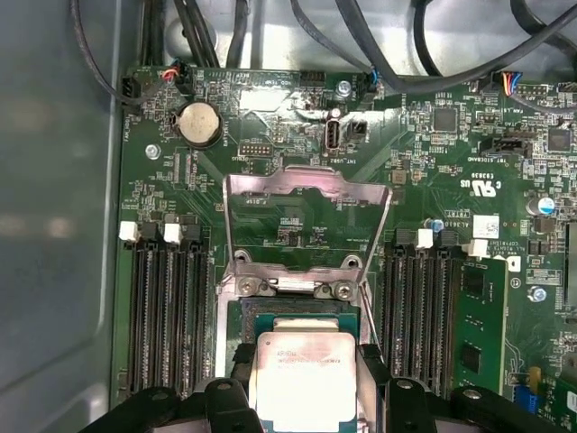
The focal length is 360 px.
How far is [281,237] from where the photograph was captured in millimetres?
178

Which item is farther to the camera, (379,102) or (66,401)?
(379,102)

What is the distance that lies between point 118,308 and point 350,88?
0.520 ft

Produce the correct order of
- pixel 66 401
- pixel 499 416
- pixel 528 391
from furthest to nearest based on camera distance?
pixel 528 391, pixel 66 401, pixel 499 416

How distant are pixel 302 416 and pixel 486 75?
183mm

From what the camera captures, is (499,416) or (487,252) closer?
(499,416)

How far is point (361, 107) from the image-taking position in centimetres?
18.0

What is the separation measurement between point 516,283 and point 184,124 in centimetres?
18.2

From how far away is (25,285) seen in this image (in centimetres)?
12.2

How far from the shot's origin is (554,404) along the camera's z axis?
0.511 feet

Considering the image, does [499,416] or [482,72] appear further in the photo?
[482,72]

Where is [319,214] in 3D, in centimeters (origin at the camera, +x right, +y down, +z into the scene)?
(1.7, -0.3, 17.8)

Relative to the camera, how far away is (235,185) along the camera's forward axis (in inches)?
7.02

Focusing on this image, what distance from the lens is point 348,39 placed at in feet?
0.637

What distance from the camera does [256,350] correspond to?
151mm

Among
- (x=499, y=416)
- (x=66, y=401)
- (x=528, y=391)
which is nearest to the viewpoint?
(x=499, y=416)

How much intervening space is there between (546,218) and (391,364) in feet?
0.344

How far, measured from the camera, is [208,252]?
17.8 cm

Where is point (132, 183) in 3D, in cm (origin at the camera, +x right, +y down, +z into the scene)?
(-7.7, -1.9, 17.9)

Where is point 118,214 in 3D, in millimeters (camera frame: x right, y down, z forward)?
(-84, -3, 179)

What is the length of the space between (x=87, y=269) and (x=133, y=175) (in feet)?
0.165

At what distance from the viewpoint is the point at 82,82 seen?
5.87 inches

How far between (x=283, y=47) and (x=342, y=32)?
0.108 ft
